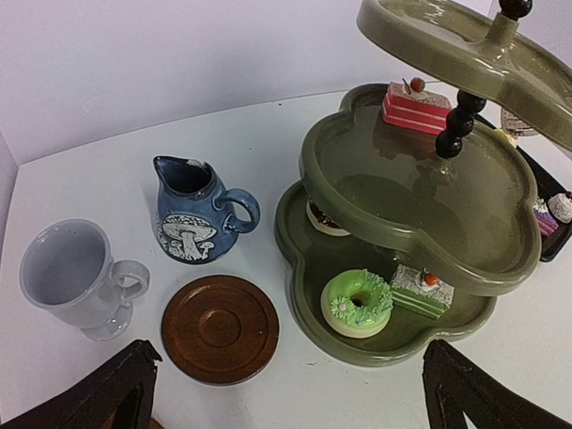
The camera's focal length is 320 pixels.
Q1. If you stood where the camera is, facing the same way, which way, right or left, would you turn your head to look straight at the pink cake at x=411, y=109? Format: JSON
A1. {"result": "right"}

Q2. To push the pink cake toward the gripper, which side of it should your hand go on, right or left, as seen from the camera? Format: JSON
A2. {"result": "right"}

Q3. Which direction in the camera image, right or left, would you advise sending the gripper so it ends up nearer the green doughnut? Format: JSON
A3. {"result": "right"}

